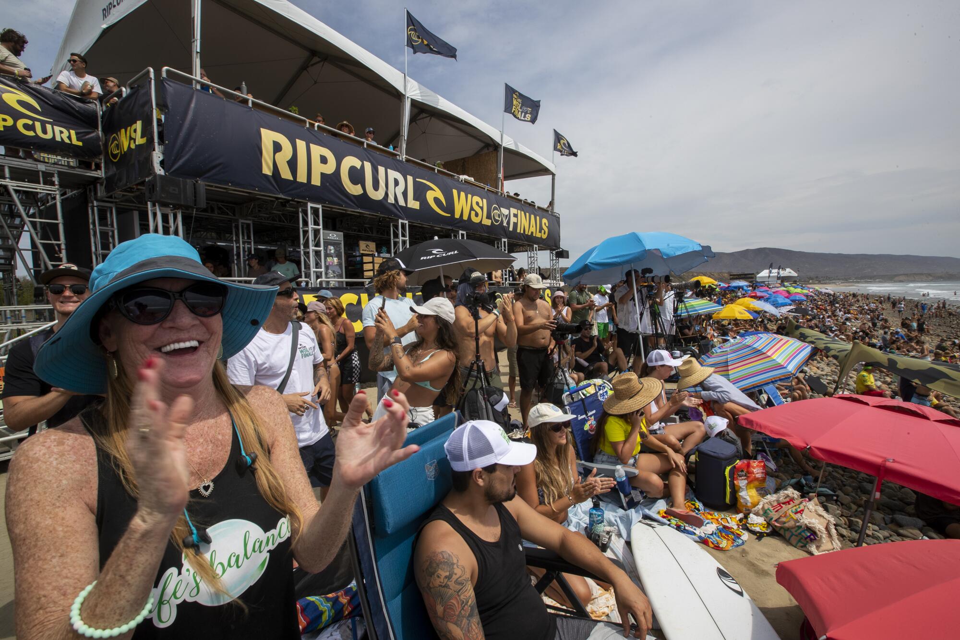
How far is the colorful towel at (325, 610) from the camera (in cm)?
208.8
